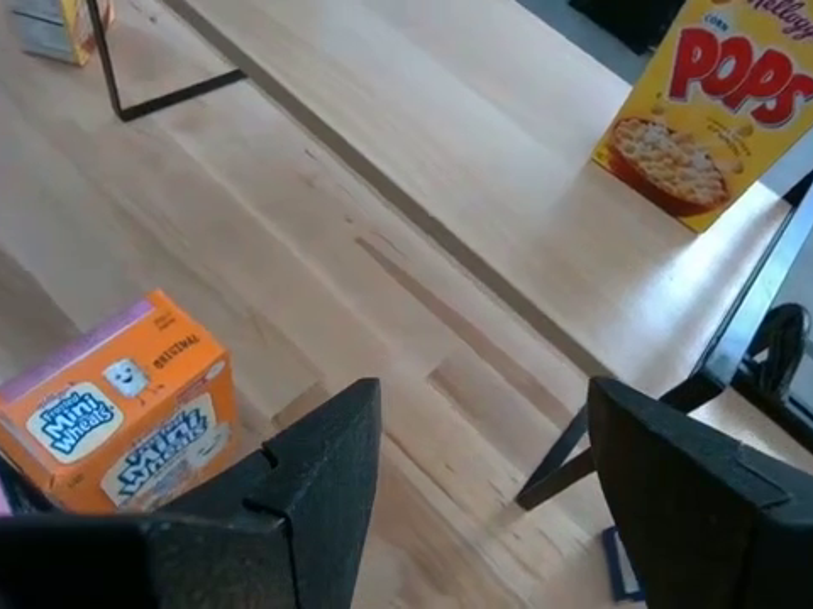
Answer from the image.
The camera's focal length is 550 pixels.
**From the camera's view, is my hand to the left of the yellow cereal box at (757, 61)?**
Yep

**Would a rightward motion of the gripper carry it toward the orange box at (110, 422)?**
Nope

**To drag the orange box at (110, 422) across to the yellow cereal box at (757, 61), does it go up or down in the image?**
Up

